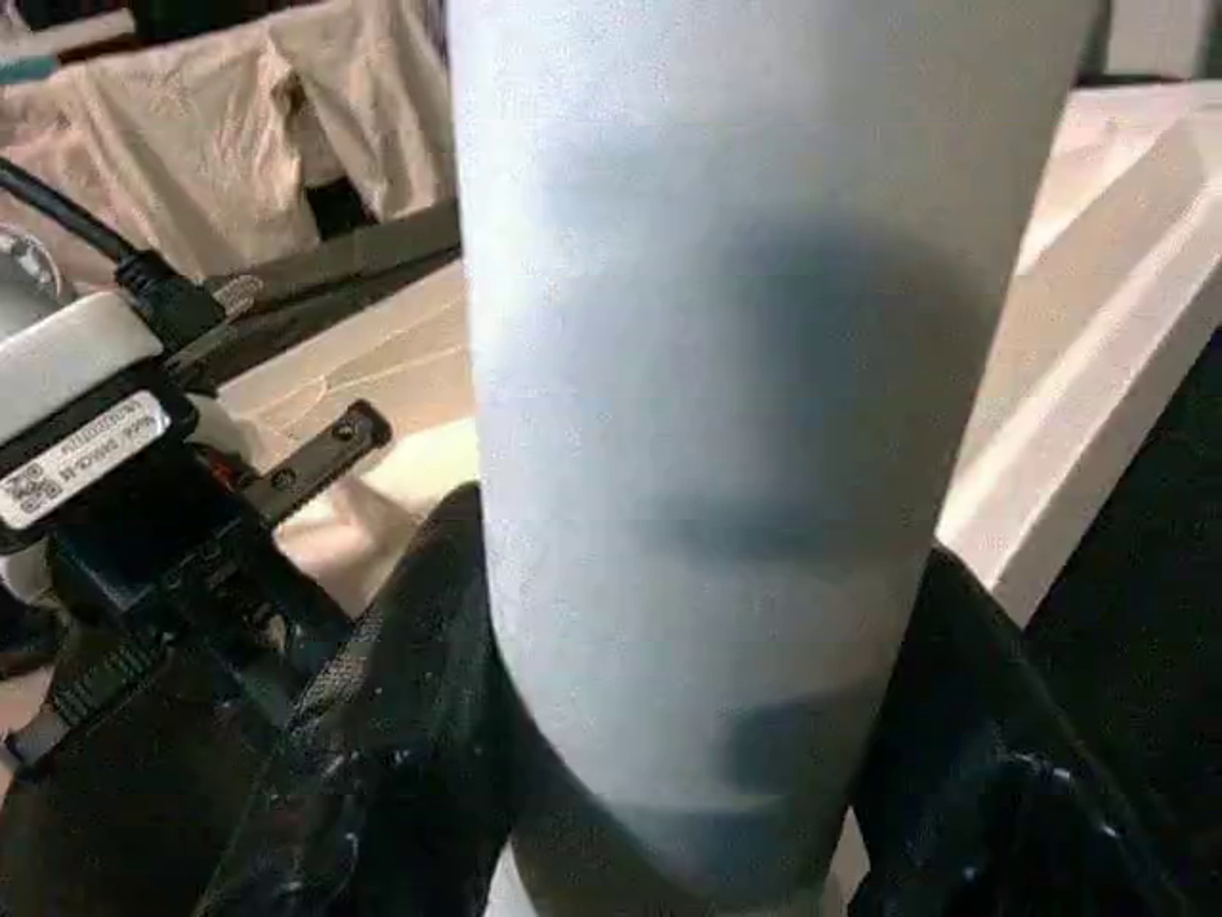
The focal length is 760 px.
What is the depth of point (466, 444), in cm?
40.6
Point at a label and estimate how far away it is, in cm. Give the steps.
Position in the image: (125, 428)
Edges: (65, 437), (94, 482)
Size in pixels = sqrt((94 - 65)^2 + (482 - 437)^2) = 54 px
Real size ≈ 1.3 cm
Distance from the camera = focal length * real size / size in pixels = 760 * 1.3 / 54 = 18.3 cm
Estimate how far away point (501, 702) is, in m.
0.072
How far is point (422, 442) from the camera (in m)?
0.414
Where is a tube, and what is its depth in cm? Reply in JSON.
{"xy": [745, 214], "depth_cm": 4.3}
